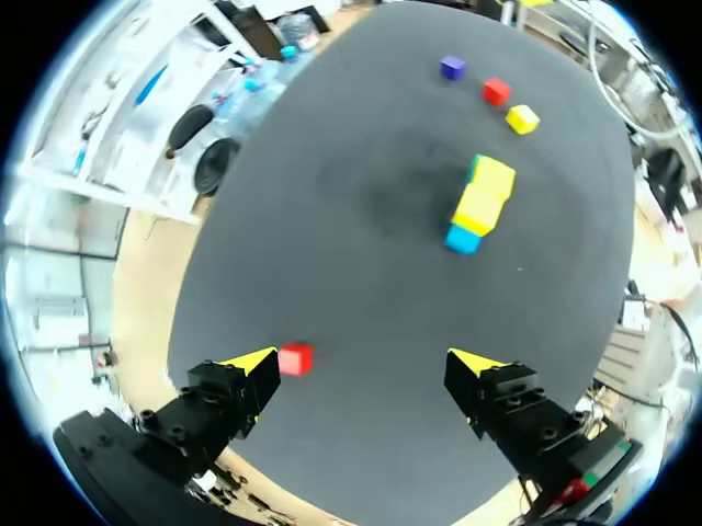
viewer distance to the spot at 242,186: 318 millimeters
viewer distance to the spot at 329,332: 272 millimeters
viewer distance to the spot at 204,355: 318 millimeters
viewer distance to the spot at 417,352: 248 millimeters
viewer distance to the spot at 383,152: 273 millimeters
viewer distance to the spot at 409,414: 242 millimeters
